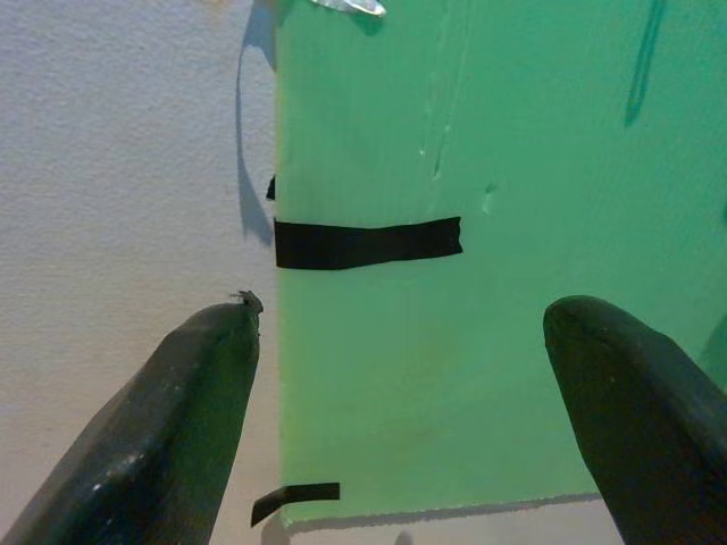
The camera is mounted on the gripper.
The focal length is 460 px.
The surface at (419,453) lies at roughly 24.0 centimeters from the camera.
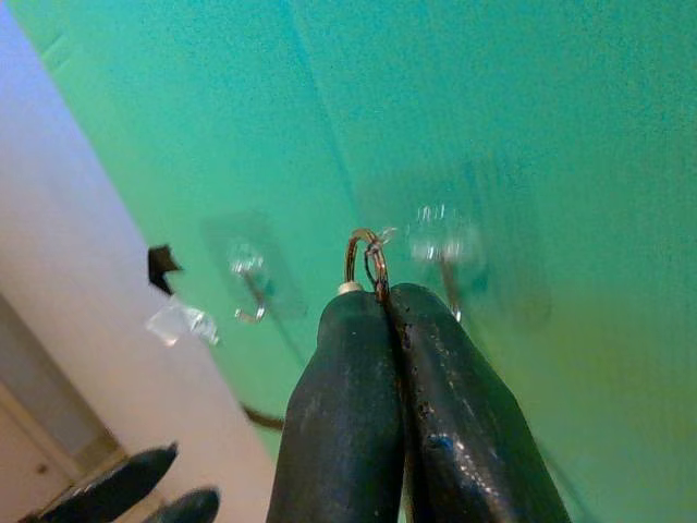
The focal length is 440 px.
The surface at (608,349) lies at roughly 13.1 centimeters from the camera.
